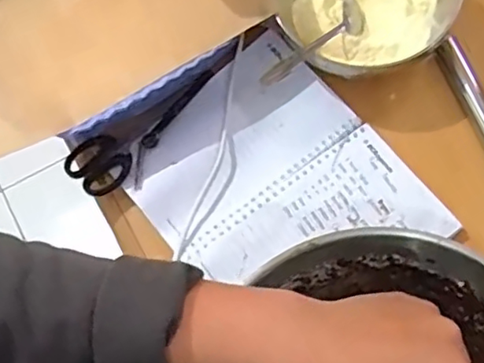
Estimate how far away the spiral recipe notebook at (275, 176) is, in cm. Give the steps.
Endpoints: (259, 35), (458, 234)
Physical span ≈ 25.3 cm
Span in pixels = √((458 - 259)² + (234 - 35)²) = 281 px
Focal length ≈ 590 px
Depth = focal length · physical span / span in pixels = 590 · 25.3 / 281 = 53.1 cm
